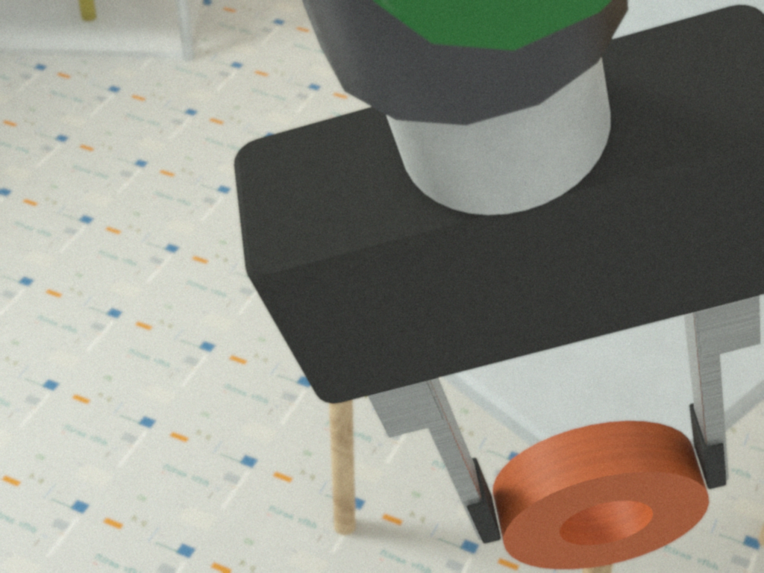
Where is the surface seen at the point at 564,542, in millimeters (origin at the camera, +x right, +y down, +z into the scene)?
(62, 87, 469)

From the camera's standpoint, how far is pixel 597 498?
17.55 inches

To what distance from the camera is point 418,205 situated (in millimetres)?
305

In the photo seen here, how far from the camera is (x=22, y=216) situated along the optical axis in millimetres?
2191

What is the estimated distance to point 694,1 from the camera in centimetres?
140.3

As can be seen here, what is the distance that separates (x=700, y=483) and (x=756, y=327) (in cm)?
9.1

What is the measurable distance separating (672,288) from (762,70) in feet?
0.19

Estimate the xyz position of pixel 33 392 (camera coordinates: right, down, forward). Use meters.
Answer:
(-0.486, 0.149, 1.916)

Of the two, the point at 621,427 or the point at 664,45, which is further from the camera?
the point at 621,427

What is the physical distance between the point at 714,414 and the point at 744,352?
0.95 m

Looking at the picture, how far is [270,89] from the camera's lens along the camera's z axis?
2.44m

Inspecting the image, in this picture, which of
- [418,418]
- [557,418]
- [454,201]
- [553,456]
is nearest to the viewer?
[454,201]

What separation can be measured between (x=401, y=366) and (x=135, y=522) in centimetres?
147.6

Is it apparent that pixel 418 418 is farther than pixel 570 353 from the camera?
No

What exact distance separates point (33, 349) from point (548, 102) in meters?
1.79

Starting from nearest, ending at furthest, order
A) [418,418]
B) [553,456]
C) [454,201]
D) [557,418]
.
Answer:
[454,201] < [418,418] < [553,456] < [557,418]

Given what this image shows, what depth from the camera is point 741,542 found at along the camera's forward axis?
1730 mm

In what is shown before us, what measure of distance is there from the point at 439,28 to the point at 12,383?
181.2 cm

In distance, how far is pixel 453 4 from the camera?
203mm

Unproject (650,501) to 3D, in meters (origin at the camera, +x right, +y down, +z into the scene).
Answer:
(0.089, 0.071, 0.453)

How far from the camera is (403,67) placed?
24.9cm

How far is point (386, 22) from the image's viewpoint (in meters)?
0.24

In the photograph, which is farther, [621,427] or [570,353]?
[570,353]
